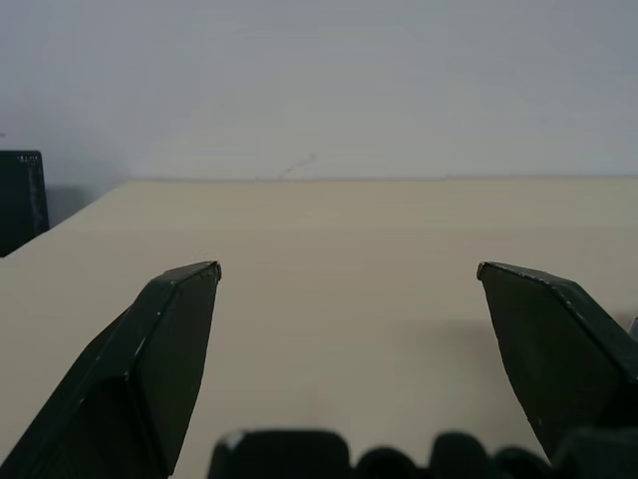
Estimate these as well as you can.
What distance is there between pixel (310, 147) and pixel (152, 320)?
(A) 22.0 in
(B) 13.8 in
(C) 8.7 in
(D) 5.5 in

A

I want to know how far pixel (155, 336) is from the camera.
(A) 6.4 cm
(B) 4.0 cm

A

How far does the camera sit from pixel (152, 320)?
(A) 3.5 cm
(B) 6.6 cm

B

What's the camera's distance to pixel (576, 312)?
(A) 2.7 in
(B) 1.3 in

A

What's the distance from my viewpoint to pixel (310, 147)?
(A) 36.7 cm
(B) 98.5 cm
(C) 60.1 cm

C

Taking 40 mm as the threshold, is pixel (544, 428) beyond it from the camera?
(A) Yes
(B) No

A

